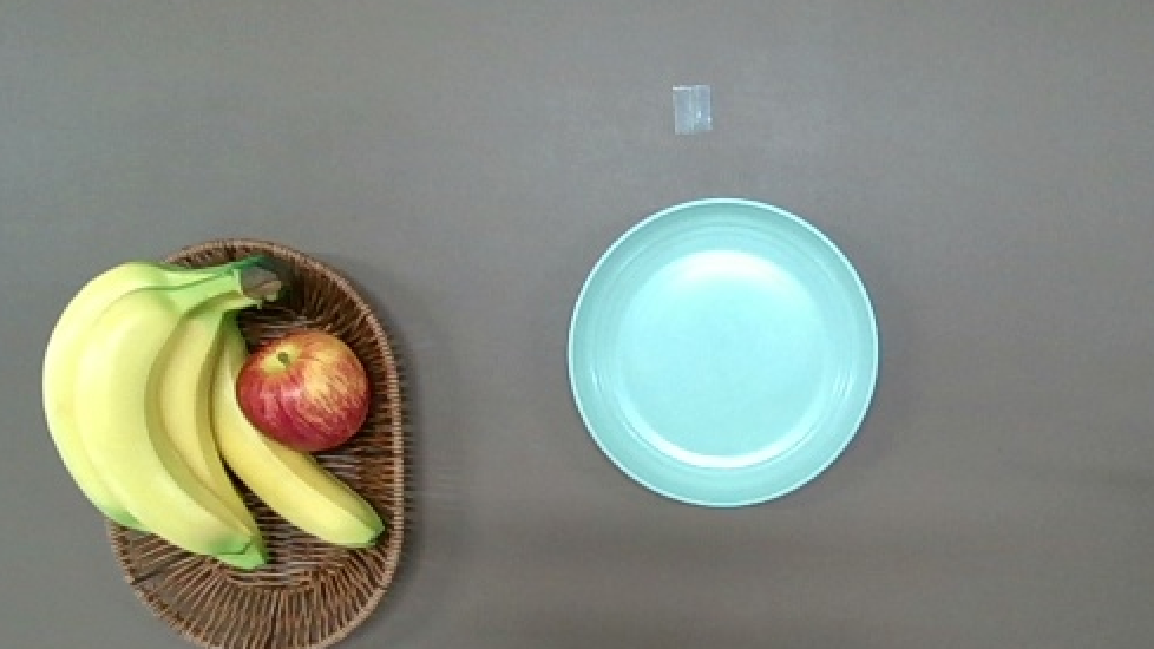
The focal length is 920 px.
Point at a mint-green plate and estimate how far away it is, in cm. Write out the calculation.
Location: (723, 333)
Edges: (569, 352), (876, 352)
Size in pixels = 876 − 569 = 307 px
Physical size ≈ 19.7 cm
Distance from the camera = focal length × physical size ÷ size in pixels = 920 × 19.7 ÷ 307 = 59.0 cm
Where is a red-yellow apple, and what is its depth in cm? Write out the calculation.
Location: (305, 388)
Edges: (262, 347), (350, 435)
Size in pixels = √((350 − 262)² + (435 − 347)²) = 124 px
Physical size ≈ 7.7 cm
Distance from the camera = focal length × physical size ÷ size in pixels = 920 × 7.7 ÷ 124 = 57.1 cm
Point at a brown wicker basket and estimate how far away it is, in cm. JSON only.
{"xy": [298, 605], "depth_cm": 63.3}
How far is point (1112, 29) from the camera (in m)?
0.578
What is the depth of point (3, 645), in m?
0.659
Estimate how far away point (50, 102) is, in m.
0.616
